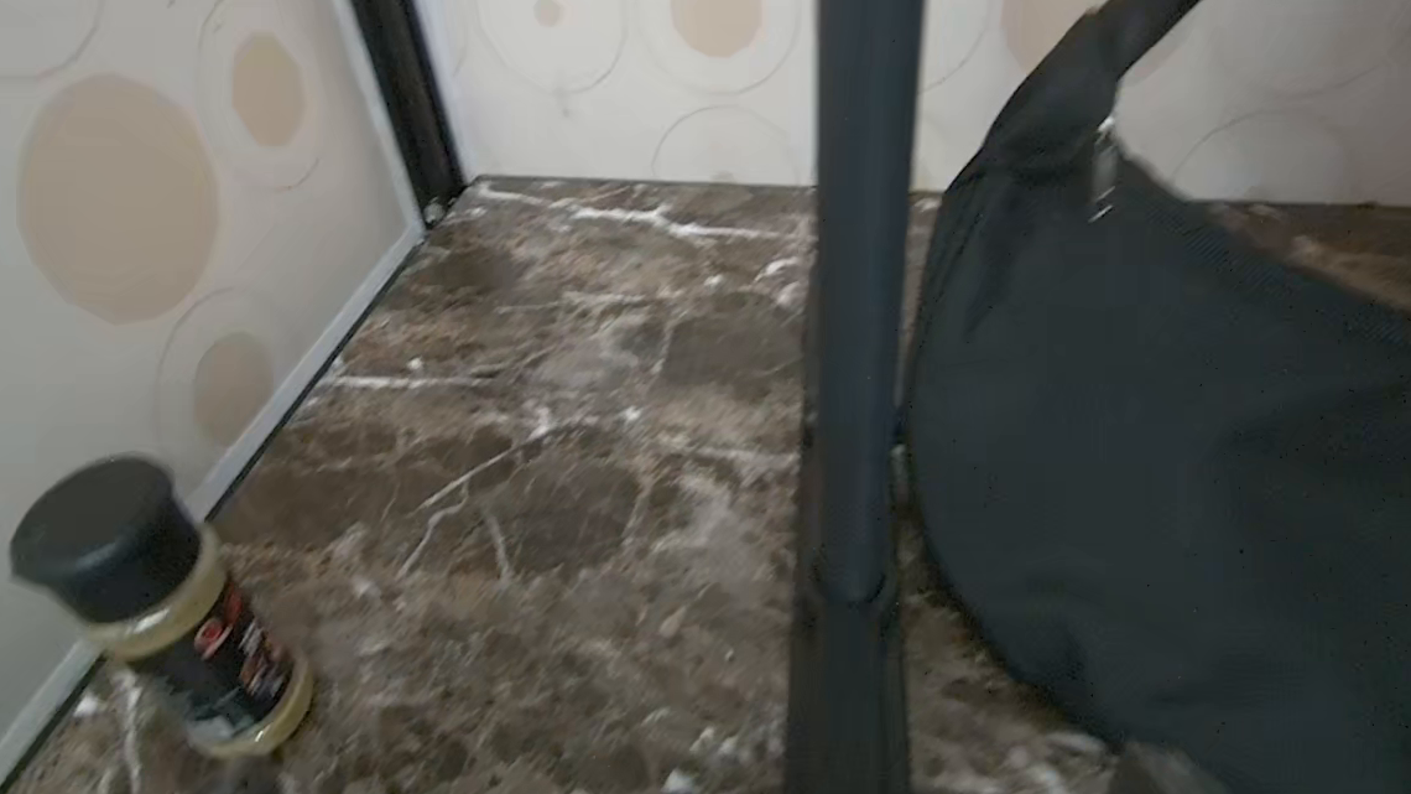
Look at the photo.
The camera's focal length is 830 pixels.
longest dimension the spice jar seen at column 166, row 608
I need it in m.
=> 0.109 meters
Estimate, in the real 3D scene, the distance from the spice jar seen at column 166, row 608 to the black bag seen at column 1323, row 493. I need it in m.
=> 0.355 meters
